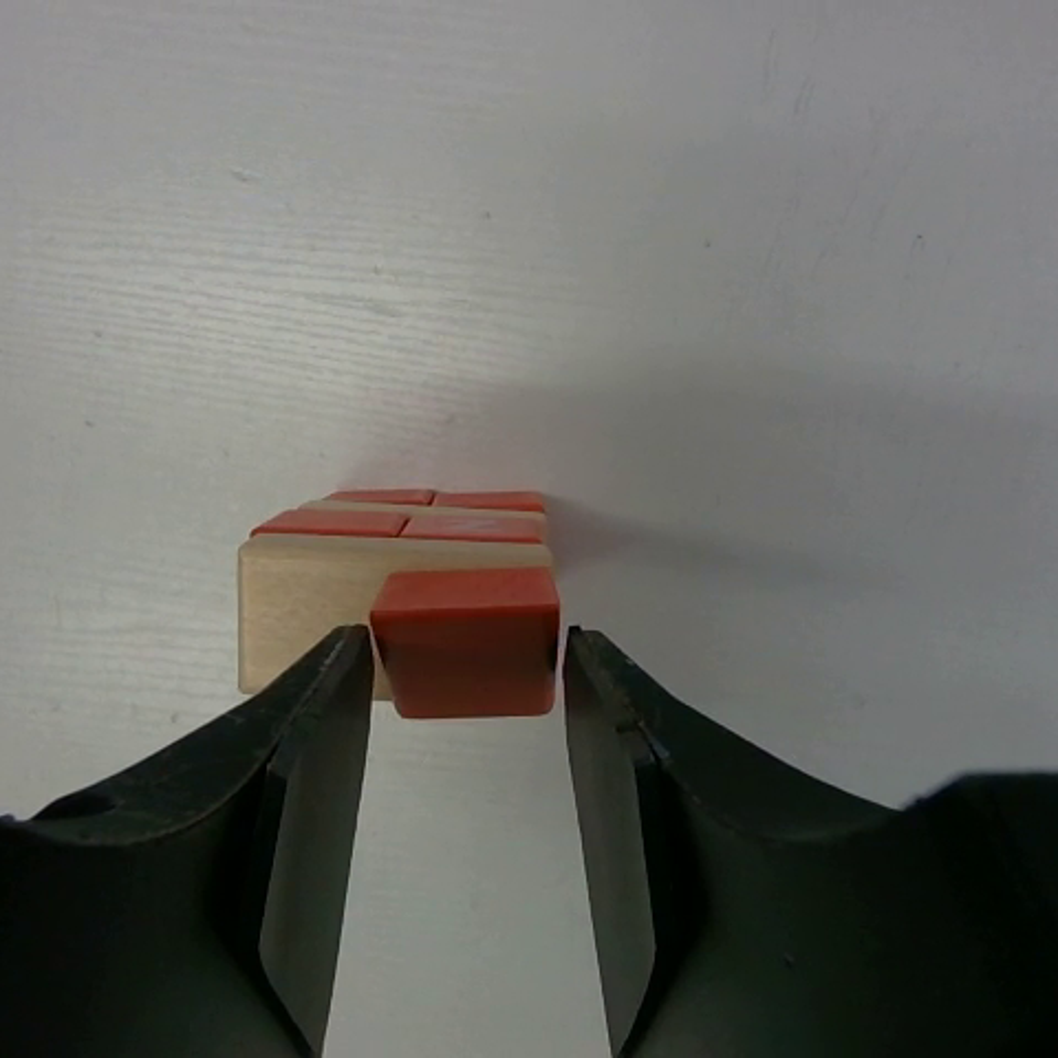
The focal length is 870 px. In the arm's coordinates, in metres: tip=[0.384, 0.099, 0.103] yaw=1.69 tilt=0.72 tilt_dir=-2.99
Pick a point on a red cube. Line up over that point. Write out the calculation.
Red cube: at (466, 622)
Spot straight below the gripper: (464, 646)
Error right in the image ≈ 0.001 m
Error up in the image ≈ 0.007 m
Image right, in the arm's axes = (cos(yaw), sin(yaw)) = (cos(1.69), sin(1.69)) = (-0.119, 0.993)
Image up, in the arm's axes = (-sin(yaw), cos(yaw)) = (-0.993, -0.119)
Move = error right × image right + error up × image up = 0.001 × (-0.119, 0.993) + 0.007 × (-0.993, -0.119) = (-0.007, 0.000) m
New position = tip + move = (0.384, 0.099) + (-0.007, 0.000) = (0.377, 0.099) m
Length of the move = √((-0.007)² + 0.000²) = 0.007 m
Lined up before the move (within 0.02 m)? 0.007 < 0.02, so yes
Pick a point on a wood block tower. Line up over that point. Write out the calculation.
Wood block tower: at (300, 598)
Spot straight below the gripper: (464, 646)
Error right in the image ≈ -0.030 m
Error up in the image ≈ 0.007 m
Image right, in the arm's axes = (cos(yaw), sin(yaw)) = (cos(1.69), sin(1.69)) = (-0.119, 0.993)
Image up, in the arm's axes = (-sin(yaw), cos(yaw)) = (-0.993, -0.119)
Move = error right × image right + error up × image up = -0.030 × (-0.119, 0.993) + 0.007 × (-0.993, -0.119) = (-0.003, -0.031) m
New position = tip + move = (0.384, 0.099) + (-0.003, -0.031) = (0.381, 0.068) m
Length of the move = √((-0.003)² + (-0.031)²) = 0.031 m
Lined up before the move (within 0.02 m)? 0.031 ≥ 0.02, so no
